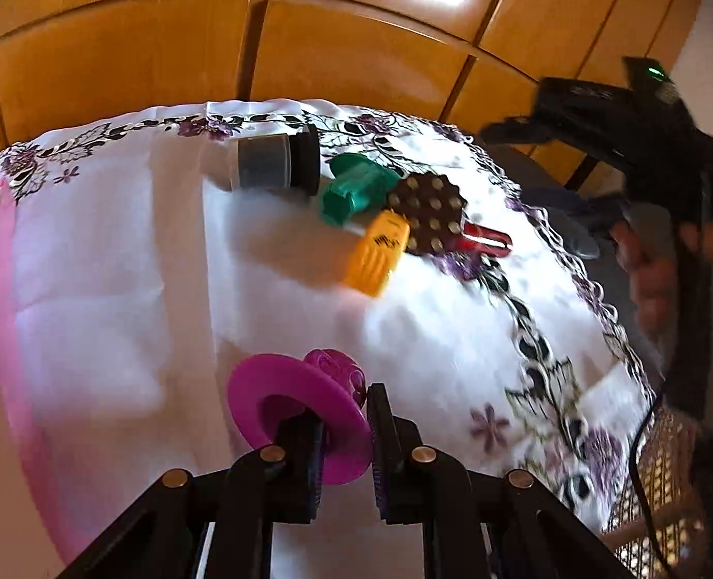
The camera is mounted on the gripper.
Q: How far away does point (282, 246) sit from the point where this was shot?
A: About 19.5 cm.
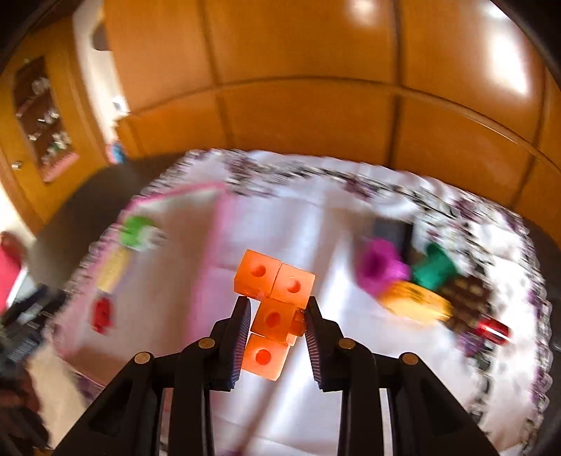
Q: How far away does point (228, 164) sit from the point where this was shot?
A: About 40.3 cm.
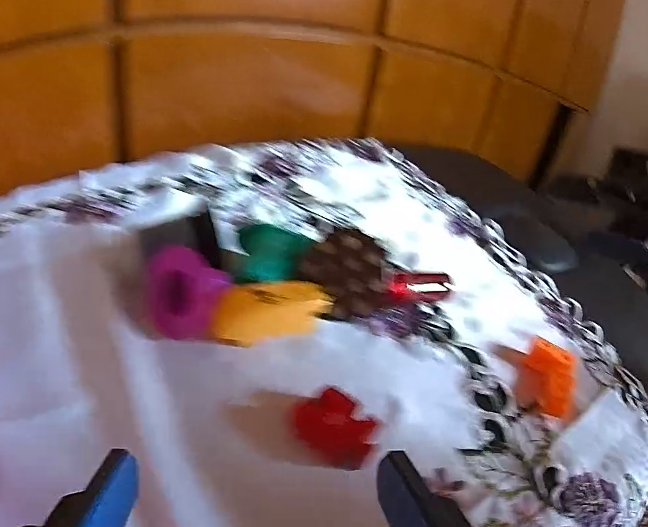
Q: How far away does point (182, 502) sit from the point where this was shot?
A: About 15.0 cm.
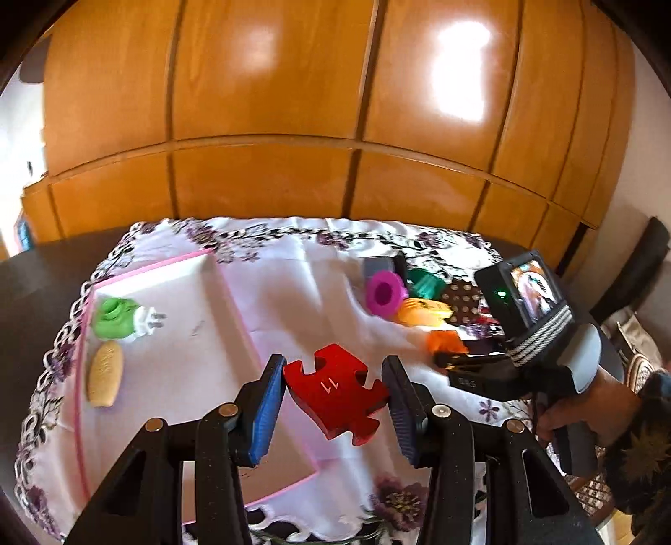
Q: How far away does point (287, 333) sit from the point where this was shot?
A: About 26.5 cm.
